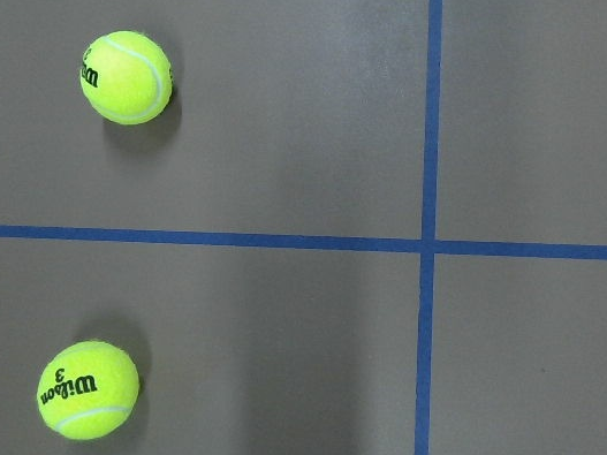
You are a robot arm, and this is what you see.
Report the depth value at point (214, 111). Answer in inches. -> 17.1
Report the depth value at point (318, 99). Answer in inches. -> 16.6
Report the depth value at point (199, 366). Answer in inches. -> 16.2
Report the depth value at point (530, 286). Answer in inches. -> 15.0
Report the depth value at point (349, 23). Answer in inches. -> 16.8
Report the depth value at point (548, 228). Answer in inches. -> 15.1
